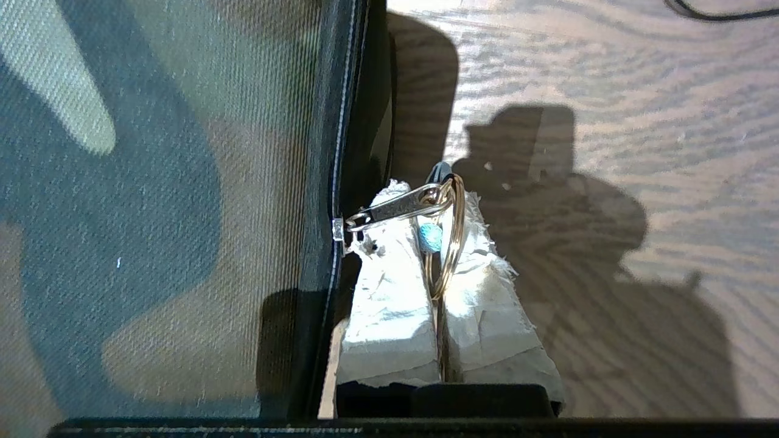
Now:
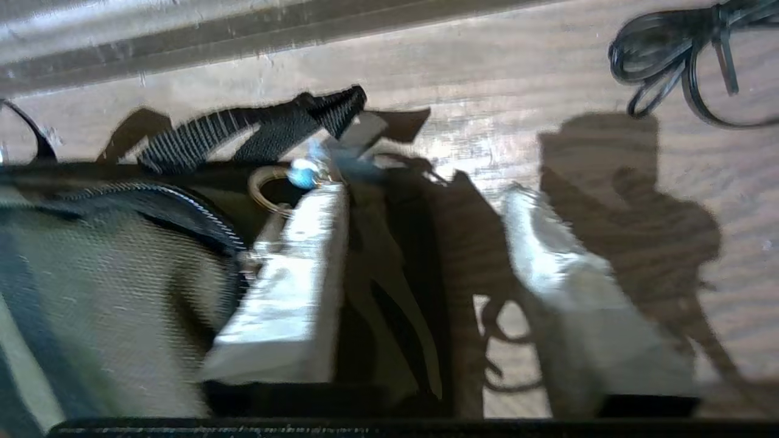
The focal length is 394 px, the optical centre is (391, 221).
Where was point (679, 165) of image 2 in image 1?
[621, 45]
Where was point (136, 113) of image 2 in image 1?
out of view
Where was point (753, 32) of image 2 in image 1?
out of view
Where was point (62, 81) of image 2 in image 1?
out of view
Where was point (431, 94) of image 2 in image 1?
out of view
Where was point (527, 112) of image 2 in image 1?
out of view
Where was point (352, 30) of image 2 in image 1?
out of view
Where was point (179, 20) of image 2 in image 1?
out of view
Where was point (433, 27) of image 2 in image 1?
out of view
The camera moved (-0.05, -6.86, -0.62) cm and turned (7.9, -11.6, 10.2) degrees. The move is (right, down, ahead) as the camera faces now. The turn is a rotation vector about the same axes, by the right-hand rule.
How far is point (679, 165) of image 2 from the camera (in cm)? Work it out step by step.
Same point in image 1: (621, 45)
Lens distortion: small
Without the rotation = (621, 45) rotated by (-7.9, 11.6, -10.2) degrees = (689, 40)
Parallax in y = 40 - 165 = -125 px
Pixels from centre = 40 - 221 = -181 px
Depth = (focal length · move down - pixels from centre · move ahead) / parallax = (394 · (-6.86) - (-181) · (-0.62)) / (-125) = (-2702.84 - 112.22) / (-125) = -2815.06 / (-125) = 22.5 cm
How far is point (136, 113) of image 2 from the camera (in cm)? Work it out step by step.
Same point in image 1: out of view, so can't triangulate
Estimated depth ≈ 32.5 cm
